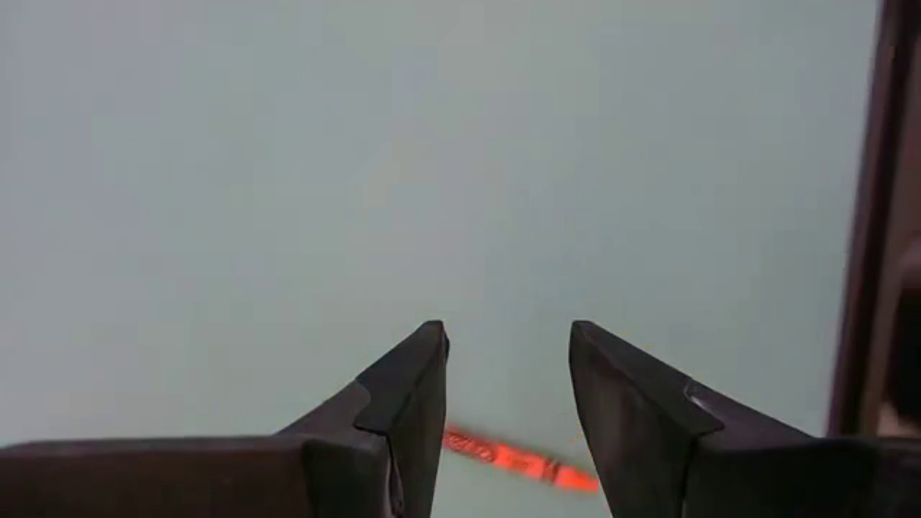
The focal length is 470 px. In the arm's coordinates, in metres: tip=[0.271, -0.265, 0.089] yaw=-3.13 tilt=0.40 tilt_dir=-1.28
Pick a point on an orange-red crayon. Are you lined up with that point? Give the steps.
Orange-red crayon: pixel (533, 465)
Going straight down, the gripper lands at: (513, 314)
Offset right in the picture ≈ 0.008 m
Offset up in the picture ≈ -0.065 m
Picture right, in the arm's axes = (cos(yaw), sin(yaw)) = (cos(-3.13), sin(-3.13)) = (-1.000, -0.012)
Picture up, in the arm's axes = (-sin(yaw), cos(yaw)) = (0.012, -1.000)
Move = offset right × picture right + offset up × picture up = 0.008 × (-1.000, -0.012) + (-0.065) × (0.012, -1.000) = (-0.009, 0.065) m
Goal = tip + move = (0.271, -0.265) + (-0.009, 0.065) = (0.262, -0.200) m
Distance to move = √((-0.009)² + 0.065²) = 0.066 m
Lined up (within 0.02 m)? 0.066 ≥ 0.02, so no
